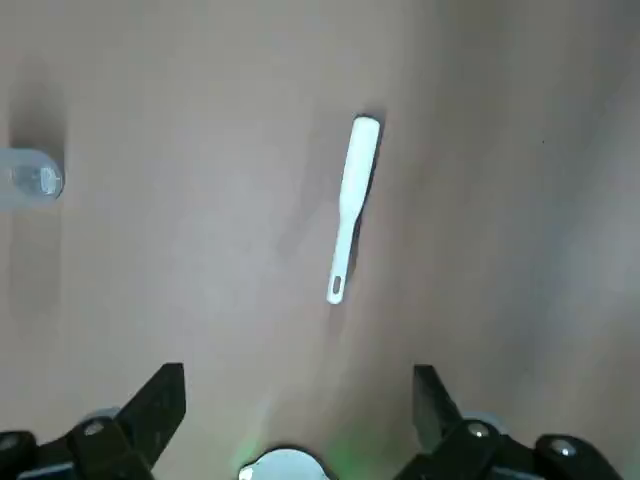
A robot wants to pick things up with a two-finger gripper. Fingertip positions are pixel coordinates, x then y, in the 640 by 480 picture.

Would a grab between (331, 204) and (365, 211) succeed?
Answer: Yes

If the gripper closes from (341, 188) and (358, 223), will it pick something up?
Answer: No

